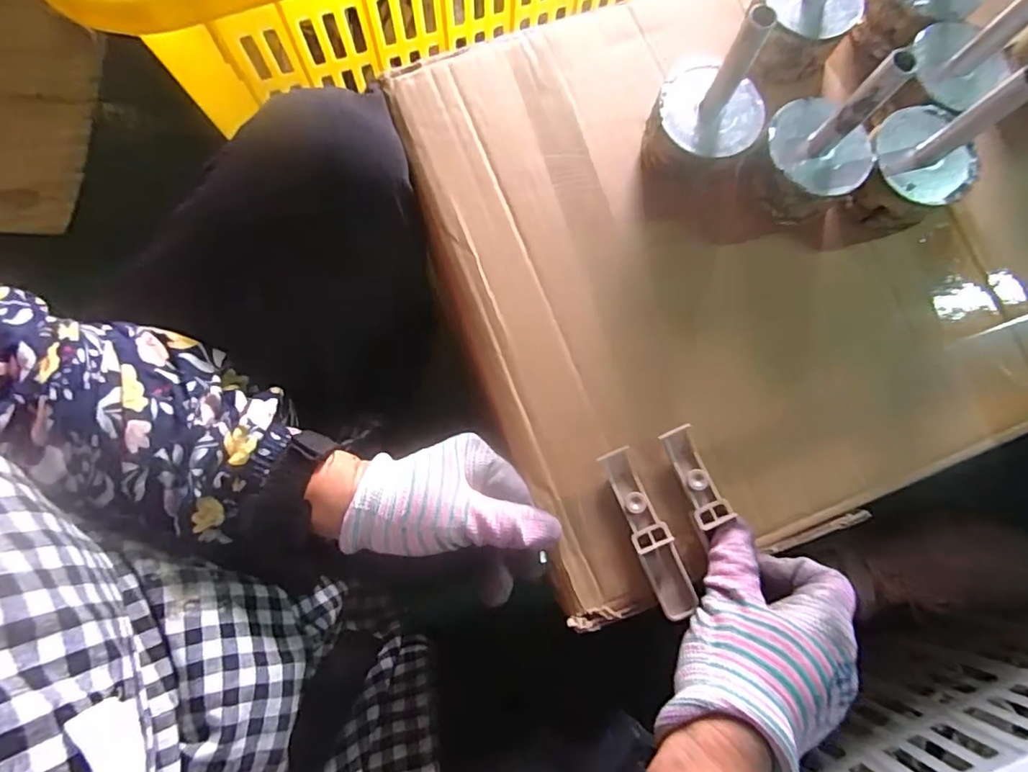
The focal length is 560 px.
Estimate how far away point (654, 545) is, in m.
0.32
